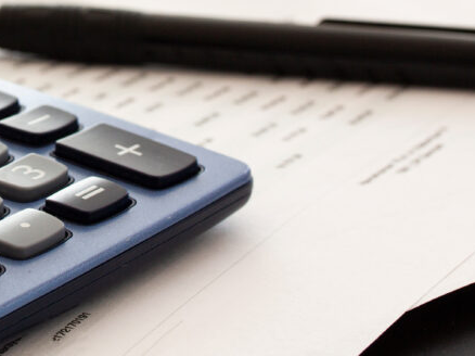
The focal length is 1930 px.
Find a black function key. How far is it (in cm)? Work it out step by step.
Pixel: (128, 156)
Edges: (56, 141), (196, 173)
Span in pixels = sqrt((196 - 56)^2 + (173 - 141)^2) = 144 px
Physical span: about 2.5 cm
Depth = focal length * physical span / span in pixels = 1930 * 2.5 / 144 = 33.5 cm
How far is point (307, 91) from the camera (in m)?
0.40
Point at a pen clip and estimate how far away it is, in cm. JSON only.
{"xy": [406, 27], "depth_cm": 40.3}
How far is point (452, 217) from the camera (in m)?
0.34
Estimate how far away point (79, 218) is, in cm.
31.8
